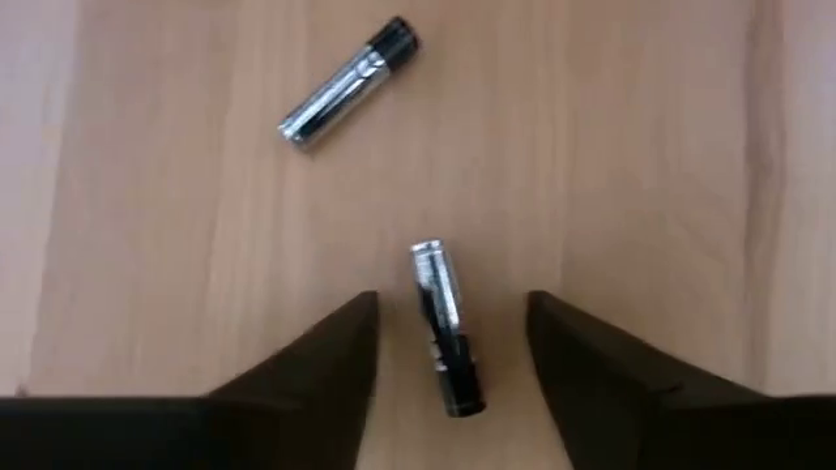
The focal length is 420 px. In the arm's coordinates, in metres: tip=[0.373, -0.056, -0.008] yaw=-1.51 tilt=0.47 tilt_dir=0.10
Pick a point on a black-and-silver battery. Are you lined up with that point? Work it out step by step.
Black-and-silver battery: at (436, 282)
Spot straight below the gripper: (460, 313)
Gap right in the image ≈ -0.006 m
Gap up in the image ≈ 0.008 m
Image right, in the arm's axes = (cos(yaw), sin(yaw)) = (cos(-1.51), sin(-1.51)) = (0.061, -0.998)
Image up, in the arm's axes = (-sin(yaw), cos(yaw)) = (0.998, 0.061)
Move = gap right × image right + gap up × image up = -0.006 × (0.061, -0.998) + 0.008 × (0.998, 0.061) = (0.008, 0.006) m
Goal = tip + move = (0.373, -0.056) + (0.008, 0.006) = (0.381, -0.050) m
Distance to move = √(0.008² + 0.006²) = 0.010 m
Lined up (within 0.02 m)? 0.010 < 0.02, so yes
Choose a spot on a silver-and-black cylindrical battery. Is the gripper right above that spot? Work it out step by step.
Silver-and-black cylindrical battery: at (384, 54)
Spot straight below the gripper: (460, 313)
Gap right in the image ≈ -0.018 m
Gap up in the image ≈ 0.065 m
Image right, in the arm's axes = (cos(yaw), sin(yaw)) = (cos(-1.51), sin(-1.51)) = (0.061, -0.998)
Image up, in the arm's axes = (-sin(yaw), cos(yaw)) = (0.998, 0.061)
Move = gap right × image right + gap up × image up = -0.018 × (0.061, -0.998) + 0.065 × (0.998, 0.061) = (0.064, 0.022) m
Goal = tip + move = (0.373, -0.056) + (0.064, 0.022) = (0.437, -0.034) m
Distance to move = √(0.064² + 0.022²) = 0.068 m
Lined up (within 0.02 m)? 0.068 ≥ 0.02, so no
